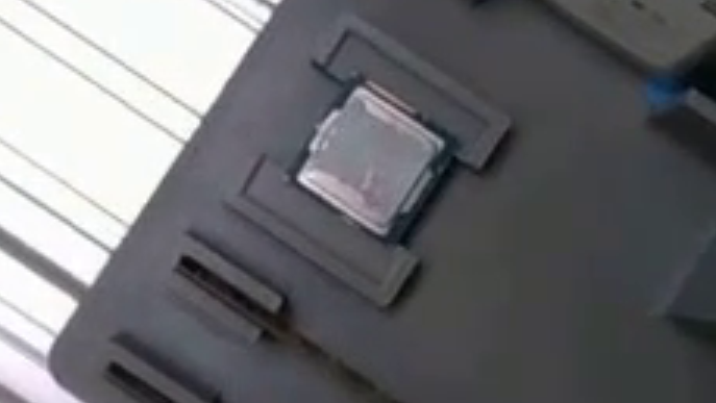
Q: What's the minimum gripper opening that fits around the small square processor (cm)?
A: 3.5 cm wide.
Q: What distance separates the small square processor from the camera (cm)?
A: 34.9 cm or so.
